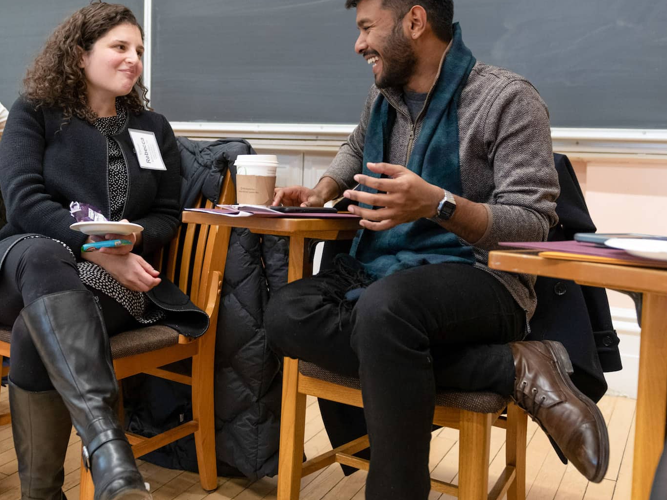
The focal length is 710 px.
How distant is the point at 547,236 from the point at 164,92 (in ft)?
7.15

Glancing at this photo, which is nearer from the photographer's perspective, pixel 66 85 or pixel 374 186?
pixel 374 186

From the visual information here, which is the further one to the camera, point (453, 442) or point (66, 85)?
point (453, 442)

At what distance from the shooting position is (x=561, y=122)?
2.54 metres

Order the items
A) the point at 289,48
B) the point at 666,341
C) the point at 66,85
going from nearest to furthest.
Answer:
the point at 666,341 → the point at 66,85 → the point at 289,48

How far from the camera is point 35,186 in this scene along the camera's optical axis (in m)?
1.67

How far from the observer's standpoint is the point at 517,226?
1.40 meters

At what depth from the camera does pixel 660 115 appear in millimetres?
2384

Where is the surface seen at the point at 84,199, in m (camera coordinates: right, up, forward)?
(-0.62, 0.13, 1.73)

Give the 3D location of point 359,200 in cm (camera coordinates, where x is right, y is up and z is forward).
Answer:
(5, 9, 129)

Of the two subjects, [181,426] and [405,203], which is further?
[181,426]

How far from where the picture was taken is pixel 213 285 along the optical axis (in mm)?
1853

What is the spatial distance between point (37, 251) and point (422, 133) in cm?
90

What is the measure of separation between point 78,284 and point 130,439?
1.35 feet

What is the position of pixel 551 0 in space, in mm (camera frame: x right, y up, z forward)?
(758, 872, 2466)

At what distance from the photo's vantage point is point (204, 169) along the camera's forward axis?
1.93 metres

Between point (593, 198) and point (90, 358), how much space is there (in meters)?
1.90

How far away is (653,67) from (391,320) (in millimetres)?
1643

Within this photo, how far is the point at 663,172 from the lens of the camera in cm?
249

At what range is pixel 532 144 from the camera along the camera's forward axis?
149 cm

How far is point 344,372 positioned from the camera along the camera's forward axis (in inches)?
55.5

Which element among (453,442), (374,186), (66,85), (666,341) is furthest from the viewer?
(453,442)

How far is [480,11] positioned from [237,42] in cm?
102
